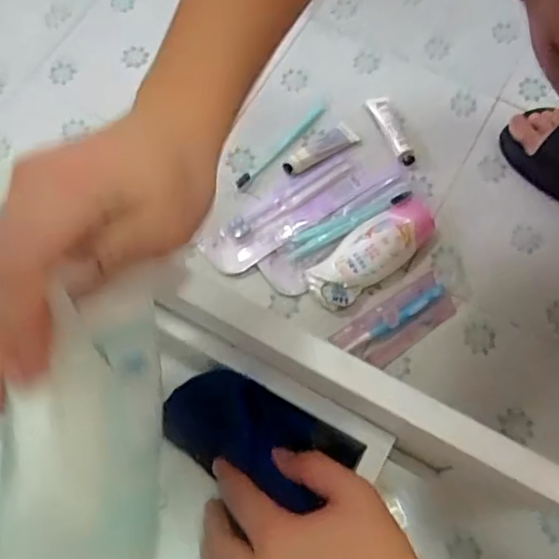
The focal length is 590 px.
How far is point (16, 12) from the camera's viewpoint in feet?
2.809

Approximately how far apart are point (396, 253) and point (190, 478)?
1.271ft

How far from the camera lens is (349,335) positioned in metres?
0.671

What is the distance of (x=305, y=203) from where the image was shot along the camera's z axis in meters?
0.748

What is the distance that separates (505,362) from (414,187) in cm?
24.4

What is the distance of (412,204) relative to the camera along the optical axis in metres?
0.728

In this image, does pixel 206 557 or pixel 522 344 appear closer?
pixel 206 557

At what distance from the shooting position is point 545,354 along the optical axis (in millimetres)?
694

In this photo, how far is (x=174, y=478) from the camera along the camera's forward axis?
0.416 meters

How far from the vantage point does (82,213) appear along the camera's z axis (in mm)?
227

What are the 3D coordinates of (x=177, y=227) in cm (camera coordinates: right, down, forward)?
(-4.7, -2.4, 27.2)

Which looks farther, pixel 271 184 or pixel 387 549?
pixel 271 184

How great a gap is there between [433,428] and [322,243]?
404 millimetres

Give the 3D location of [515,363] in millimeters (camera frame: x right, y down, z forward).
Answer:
(274, 97, 690)

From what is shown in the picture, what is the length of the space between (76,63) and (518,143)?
61.5cm

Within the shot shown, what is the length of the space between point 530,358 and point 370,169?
0.996 feet

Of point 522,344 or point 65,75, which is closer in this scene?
point 522,344

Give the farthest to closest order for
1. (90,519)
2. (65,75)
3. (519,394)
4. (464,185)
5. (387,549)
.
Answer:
(65,75) > (464,185) > (519,394) > (387,549) > (90,519)

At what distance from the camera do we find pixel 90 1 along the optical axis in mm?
856

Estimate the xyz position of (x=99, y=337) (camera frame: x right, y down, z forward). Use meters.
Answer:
(-0.070, 0.023, 0.231)

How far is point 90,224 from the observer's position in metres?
0.231

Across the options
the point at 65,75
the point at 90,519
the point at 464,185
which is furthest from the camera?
the point at 65,75

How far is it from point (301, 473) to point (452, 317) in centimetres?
40.5
